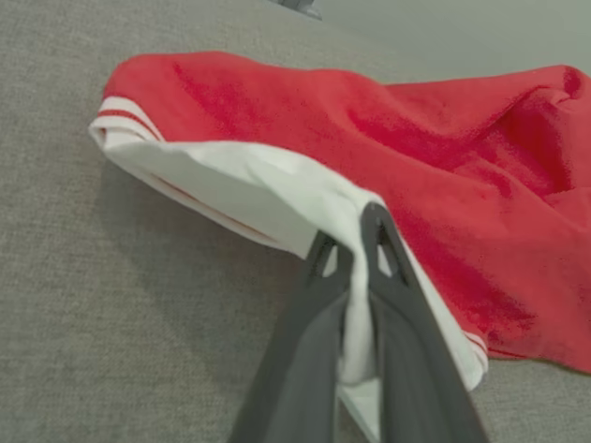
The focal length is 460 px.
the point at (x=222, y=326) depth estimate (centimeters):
16
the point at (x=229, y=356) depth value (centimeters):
16
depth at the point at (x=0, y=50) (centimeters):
19
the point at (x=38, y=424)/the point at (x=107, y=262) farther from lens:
point at (x=107, y=262)
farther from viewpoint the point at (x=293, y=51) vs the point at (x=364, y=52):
point at (x=364, y=52)
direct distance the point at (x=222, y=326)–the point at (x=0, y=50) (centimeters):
14
